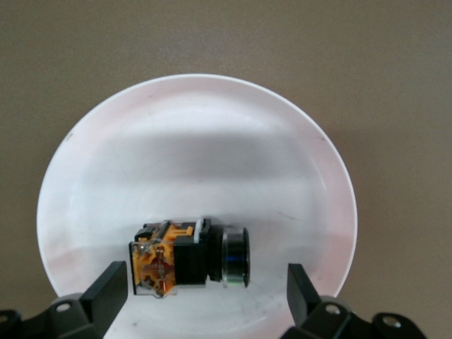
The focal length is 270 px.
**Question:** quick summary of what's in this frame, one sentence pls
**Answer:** A black and orange push-button-style switch component lies on a round white plate on a brownish surface, with two dark gripper fingers at the bottom of the frame.

**Question:** Looking at the image, how far left or right of the fingertips is the orange switch near x=186, y=258? Tell me briefly.
**Answer:** Close to 1.2 cm to the left.

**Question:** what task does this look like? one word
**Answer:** Picking

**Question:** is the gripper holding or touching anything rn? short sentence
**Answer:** The gripper doesn't appear to be holding anything, its fingers are open.

